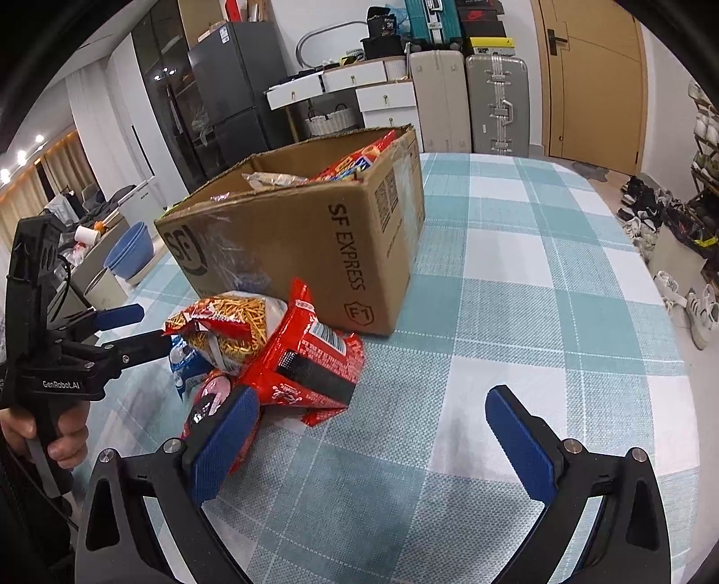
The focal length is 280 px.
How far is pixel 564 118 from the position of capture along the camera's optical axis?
1.596 metres

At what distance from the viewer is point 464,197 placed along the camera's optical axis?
1.118 ft

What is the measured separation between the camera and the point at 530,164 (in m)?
0.417

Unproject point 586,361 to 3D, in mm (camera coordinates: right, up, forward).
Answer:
(160, -39, 158)

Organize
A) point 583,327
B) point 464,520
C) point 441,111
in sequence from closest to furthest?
point 464,520, point 583,327, point 441,111

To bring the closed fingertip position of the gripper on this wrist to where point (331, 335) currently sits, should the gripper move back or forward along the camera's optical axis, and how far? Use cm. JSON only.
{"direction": "forward", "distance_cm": 3.3}

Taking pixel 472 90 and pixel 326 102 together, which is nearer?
pixel 472 90

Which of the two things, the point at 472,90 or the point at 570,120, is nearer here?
the point at 472,90

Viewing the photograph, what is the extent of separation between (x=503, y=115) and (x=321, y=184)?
2.026 meters

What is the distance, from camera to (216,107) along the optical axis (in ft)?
6.210

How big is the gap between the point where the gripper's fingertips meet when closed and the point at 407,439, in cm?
5.4

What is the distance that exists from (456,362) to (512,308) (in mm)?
70

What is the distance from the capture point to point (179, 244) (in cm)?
20.8

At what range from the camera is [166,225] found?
193mm

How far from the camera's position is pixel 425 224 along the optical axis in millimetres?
307

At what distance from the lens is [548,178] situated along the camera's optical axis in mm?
365

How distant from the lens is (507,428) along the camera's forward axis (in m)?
0.087

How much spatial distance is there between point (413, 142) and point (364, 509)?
0.944 ft

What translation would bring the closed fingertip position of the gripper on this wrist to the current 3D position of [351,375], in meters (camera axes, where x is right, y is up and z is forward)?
(-0.014, -0.005, 0.045)

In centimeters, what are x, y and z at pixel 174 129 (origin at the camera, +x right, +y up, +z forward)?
(-248.9, 227.5, 222.4)

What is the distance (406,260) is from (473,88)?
1990mm

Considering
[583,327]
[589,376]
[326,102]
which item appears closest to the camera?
[589,376]

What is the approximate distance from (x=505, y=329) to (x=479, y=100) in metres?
2.006

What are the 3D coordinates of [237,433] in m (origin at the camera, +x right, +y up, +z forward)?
(-0.050, -0.046, 0.087)

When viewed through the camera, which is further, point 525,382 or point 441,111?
point 441,111

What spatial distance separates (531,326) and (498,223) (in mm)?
152

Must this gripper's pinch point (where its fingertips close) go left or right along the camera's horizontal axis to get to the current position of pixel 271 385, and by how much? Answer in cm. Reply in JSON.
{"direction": "left", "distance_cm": 5.2}
